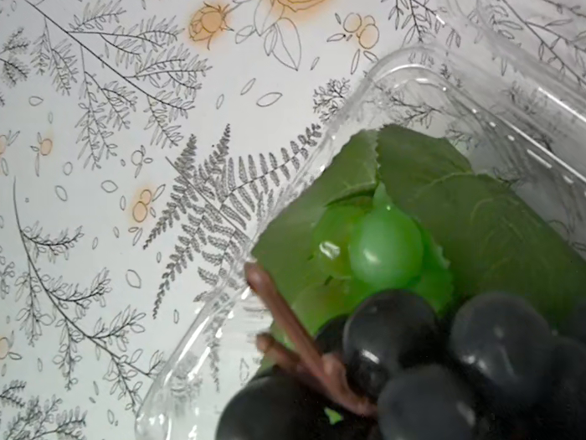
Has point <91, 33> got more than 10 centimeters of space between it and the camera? yes
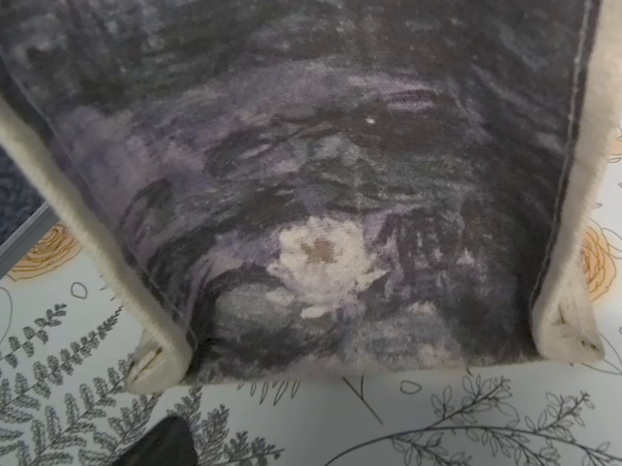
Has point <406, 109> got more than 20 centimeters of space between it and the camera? no
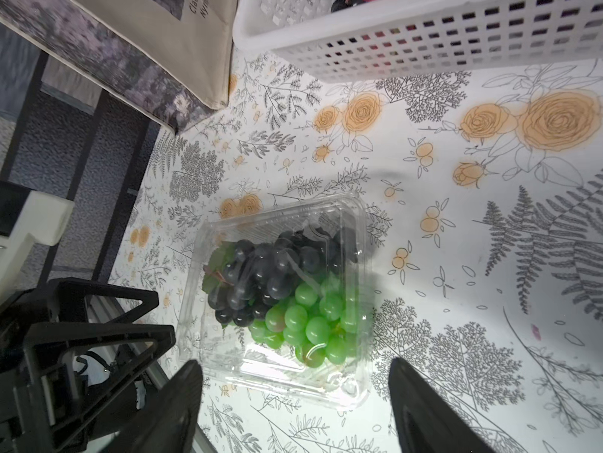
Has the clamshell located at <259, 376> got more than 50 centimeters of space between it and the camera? no
